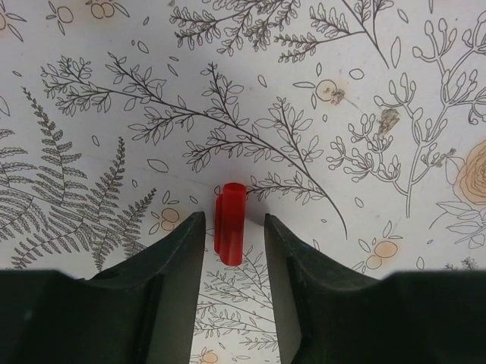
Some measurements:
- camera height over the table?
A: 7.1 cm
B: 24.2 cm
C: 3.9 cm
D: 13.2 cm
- D
